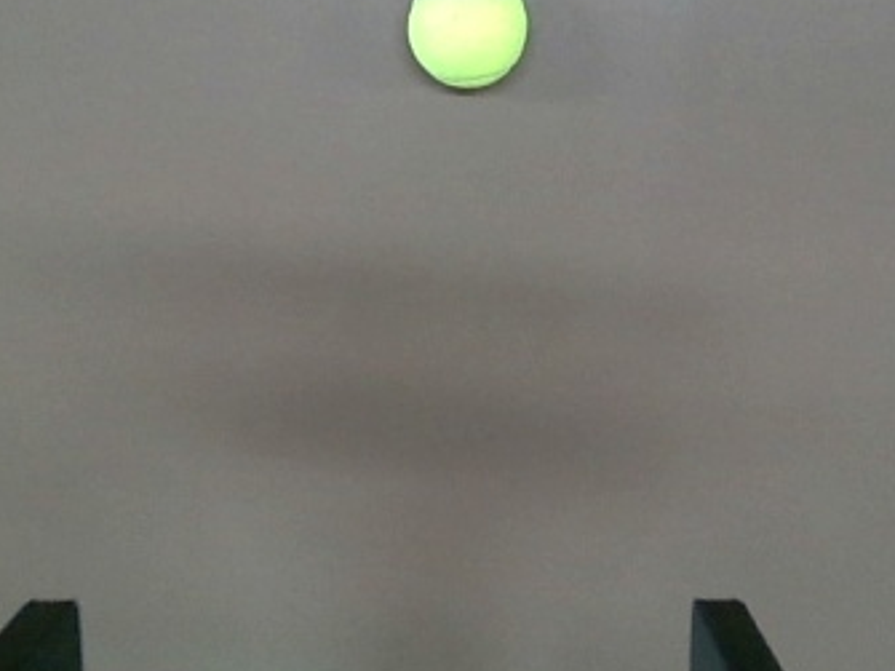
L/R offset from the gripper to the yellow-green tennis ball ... 0.6in right
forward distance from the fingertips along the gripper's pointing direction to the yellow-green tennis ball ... 15.9in
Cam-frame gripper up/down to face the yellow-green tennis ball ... up
